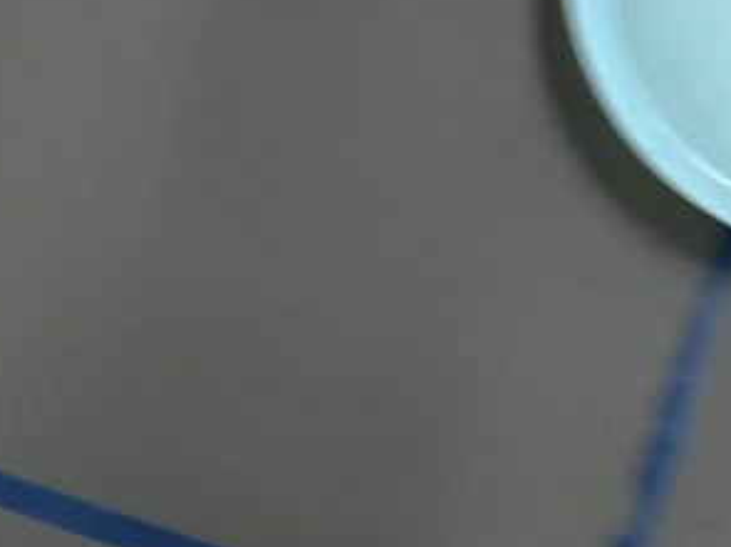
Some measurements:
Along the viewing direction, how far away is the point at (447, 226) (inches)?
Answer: 13.6 in.
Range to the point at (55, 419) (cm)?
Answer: 34.9 cm.
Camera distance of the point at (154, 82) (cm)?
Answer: 35.7 cm.
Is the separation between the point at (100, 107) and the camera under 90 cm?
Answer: Yes.
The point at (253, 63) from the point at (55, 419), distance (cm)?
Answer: 12.2 cm.
